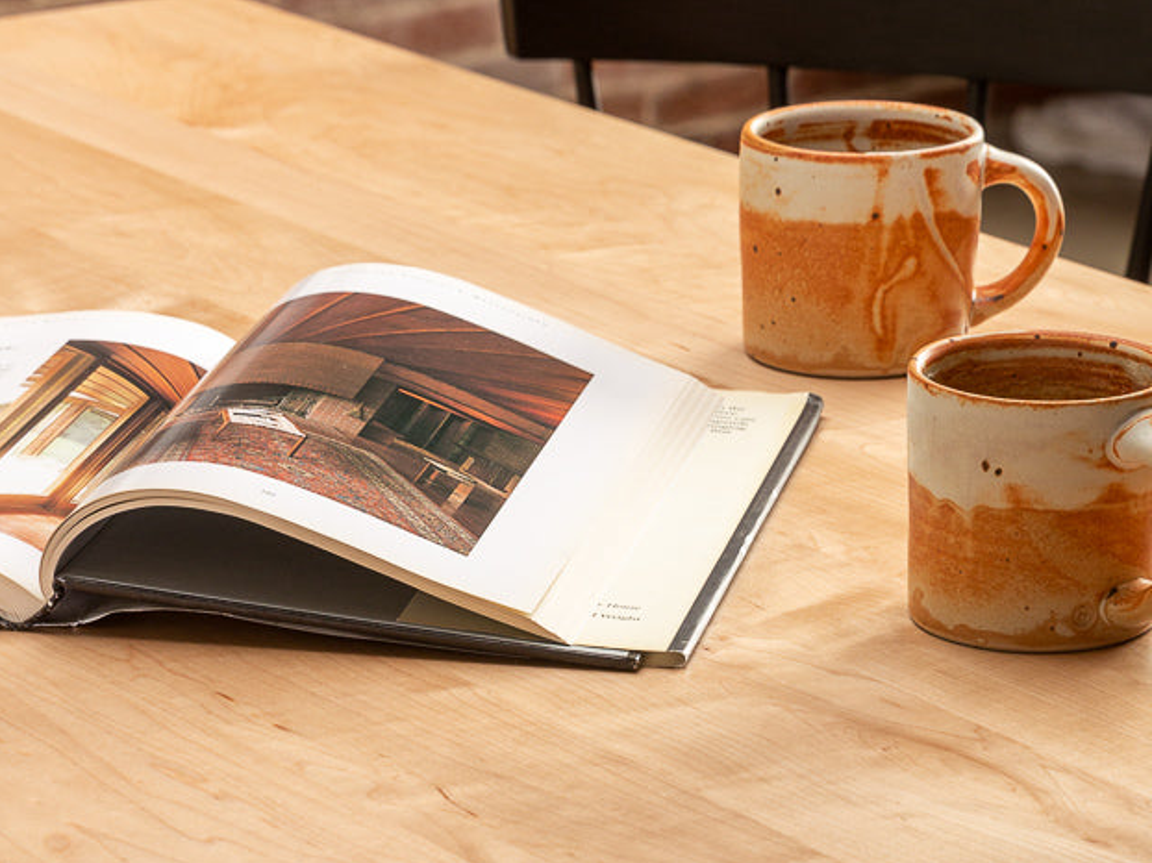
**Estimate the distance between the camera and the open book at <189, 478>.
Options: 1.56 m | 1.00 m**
1.56 m

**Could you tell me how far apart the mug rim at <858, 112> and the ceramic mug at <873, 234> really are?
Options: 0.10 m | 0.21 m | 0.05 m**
0.10 m

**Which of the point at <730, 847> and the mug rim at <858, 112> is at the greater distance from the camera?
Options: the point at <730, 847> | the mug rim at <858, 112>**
the mug rim at <858, 112>

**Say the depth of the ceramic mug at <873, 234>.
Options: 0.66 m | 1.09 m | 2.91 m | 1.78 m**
1.78 m

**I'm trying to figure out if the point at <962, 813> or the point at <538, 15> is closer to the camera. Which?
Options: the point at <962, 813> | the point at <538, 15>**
the point at <962, 813>

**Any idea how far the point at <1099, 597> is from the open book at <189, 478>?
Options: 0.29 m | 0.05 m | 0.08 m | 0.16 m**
0.29 m

